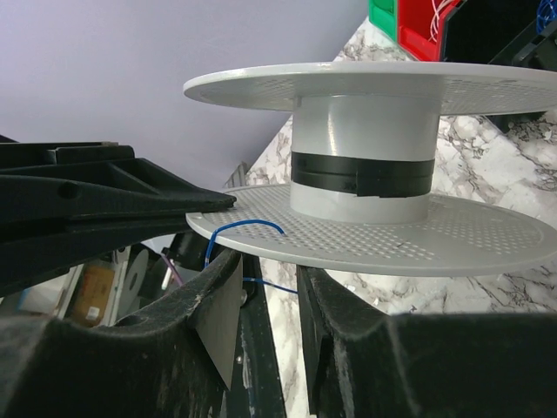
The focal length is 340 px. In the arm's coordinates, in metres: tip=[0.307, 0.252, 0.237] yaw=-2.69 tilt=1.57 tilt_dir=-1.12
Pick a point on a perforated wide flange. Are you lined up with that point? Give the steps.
Perforated wide flange: at (466, 237)
Spot straight below the gripper: (498, 357)
Error right in the image ~ 0.064 m, after correcting for the viewing angle (in raw pixels, the point is left of the landing spot)
Error up in the image ~ -0.002 m
Image right, in the arm's axes = (cos(yaw), sin(yaw)) = (cos(-2.69), sin(-2.69)) = (-0.900, -0.436)
Image up, in the arm's axes = (-sin(yaw), cos(yaw)) = (0.436, -0.900)
Move = error right * image right + error up * image up = 0.064 * (-0.900, -0.436) + (-0.002) * (0.436, -0.900) = (-0.058, -0.026) m
Goal = tip + move = (0.307, 0.252) + (-0.058, -0.026) = (0.249, 0.226) m
Distance to move = sqrt((-0.058)**2 + (-0.026)**2) = 0.064 m
Lined up (within 0.02 m)? 0.064 >= 0.02, so no
